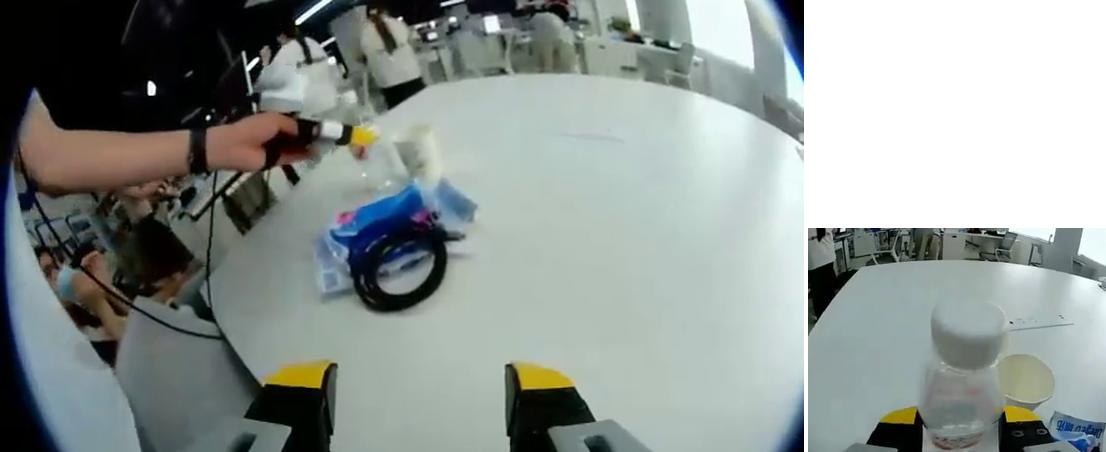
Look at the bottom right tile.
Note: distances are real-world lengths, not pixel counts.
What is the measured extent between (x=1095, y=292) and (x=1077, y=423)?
1.001 metres

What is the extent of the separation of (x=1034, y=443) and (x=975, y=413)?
0.035m

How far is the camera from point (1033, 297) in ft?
1.673

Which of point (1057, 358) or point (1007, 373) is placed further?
point (1057, 358)

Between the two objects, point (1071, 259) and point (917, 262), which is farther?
point (1071, 259)

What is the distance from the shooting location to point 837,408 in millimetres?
183

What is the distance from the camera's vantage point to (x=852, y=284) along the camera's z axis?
52.4 cm

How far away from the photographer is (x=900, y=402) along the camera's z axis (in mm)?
211

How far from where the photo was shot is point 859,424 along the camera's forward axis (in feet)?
0.569

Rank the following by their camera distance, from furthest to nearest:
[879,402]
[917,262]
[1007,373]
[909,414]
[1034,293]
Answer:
[917,262], [1034,293], [879,402], [1007,373], [909,414]

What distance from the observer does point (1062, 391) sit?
0.232 m

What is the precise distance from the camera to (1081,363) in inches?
11.16

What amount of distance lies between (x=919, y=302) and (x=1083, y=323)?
0.507 metres

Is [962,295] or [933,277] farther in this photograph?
[933,277]

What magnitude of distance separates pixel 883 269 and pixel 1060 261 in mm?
1569

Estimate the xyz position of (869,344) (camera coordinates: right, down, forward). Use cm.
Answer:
(-16.9, 1.0, 28.9)

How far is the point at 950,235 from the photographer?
8.147 ft

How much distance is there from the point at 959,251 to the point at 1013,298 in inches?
108.26

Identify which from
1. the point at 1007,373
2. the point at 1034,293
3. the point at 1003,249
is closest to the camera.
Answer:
the point at 1007,373

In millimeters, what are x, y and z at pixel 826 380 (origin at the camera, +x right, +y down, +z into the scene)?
(-225, 72, 213)

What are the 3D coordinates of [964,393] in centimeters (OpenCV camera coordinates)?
(0.3, 2.5, 7.5)

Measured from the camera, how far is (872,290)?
475 millimetres

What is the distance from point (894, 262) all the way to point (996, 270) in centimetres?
182.5
